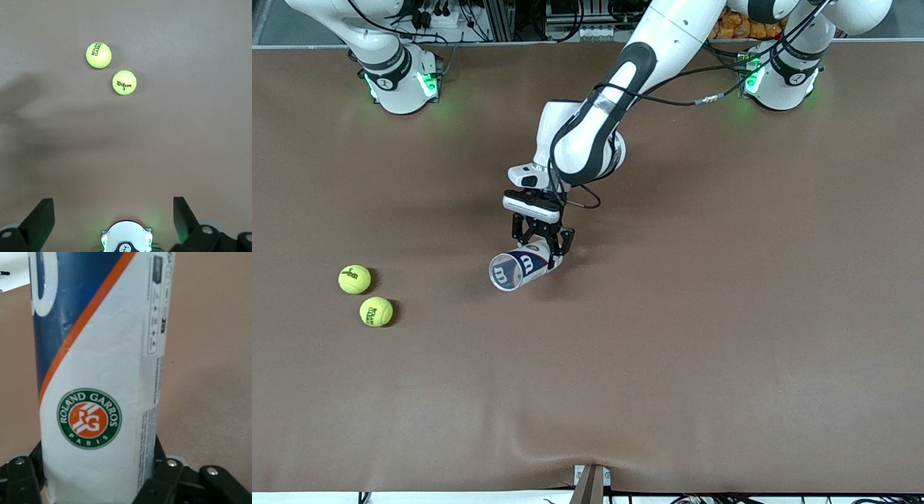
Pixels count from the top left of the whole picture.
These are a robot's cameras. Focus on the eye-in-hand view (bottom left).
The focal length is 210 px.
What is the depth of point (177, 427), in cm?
23.1
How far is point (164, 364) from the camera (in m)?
0.290
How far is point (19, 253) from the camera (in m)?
0.682
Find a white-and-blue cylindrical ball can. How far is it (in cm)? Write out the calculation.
Pixel: (97, 380)
Edge pixels: (36, 374), (161, 374)
Size in the image = 161 - 36 = 125 px
True size ≈ 5.8 cm
Distance = focal length * true size / size in the image = 210 * 5.8 / 125 = 9.7 cm
